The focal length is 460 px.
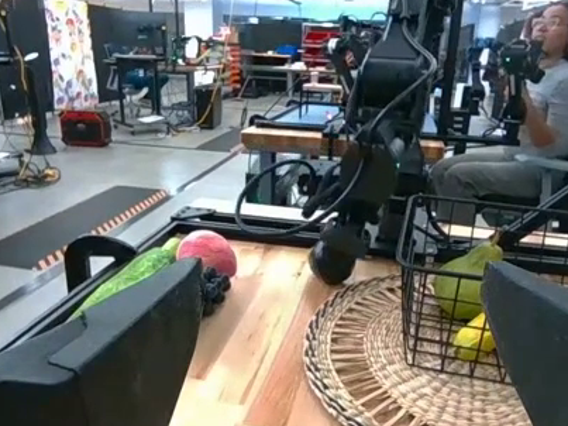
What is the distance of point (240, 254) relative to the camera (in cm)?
70.8

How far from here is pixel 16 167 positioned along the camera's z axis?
3817 millimetres

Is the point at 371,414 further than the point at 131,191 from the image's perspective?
No

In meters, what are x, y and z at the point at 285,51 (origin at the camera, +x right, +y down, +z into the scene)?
(0.022, -1.873, 5.255)

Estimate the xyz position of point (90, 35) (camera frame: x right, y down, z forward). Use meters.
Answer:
(-2.270, -2.089, 5.448)

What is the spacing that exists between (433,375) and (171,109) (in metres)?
5.706

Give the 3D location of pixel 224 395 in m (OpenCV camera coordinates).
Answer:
(-0.054, 0.168, 0.427)

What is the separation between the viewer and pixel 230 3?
520.8 cm

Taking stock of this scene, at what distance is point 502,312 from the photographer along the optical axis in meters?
0.095

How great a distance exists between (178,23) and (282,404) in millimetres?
5568

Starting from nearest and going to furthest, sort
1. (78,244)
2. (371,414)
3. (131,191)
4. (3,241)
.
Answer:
(371,414), (78,244), (3,241), (131,191)

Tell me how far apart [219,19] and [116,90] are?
5.065ft

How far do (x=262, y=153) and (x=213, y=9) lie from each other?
411.6cm

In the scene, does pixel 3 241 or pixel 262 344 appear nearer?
pixel 262 344

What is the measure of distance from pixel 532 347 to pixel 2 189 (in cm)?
417.4

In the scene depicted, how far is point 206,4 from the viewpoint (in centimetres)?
526.3

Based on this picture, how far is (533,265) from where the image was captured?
2.137ft

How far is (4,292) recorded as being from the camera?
7.257 ft

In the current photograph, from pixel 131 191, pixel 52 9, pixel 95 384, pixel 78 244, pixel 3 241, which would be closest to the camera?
pixel 95 384

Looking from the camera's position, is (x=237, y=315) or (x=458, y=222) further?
(x=458, y=222)

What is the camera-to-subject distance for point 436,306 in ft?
1.828

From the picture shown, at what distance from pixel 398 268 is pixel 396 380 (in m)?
0.240

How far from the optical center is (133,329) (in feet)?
0.237
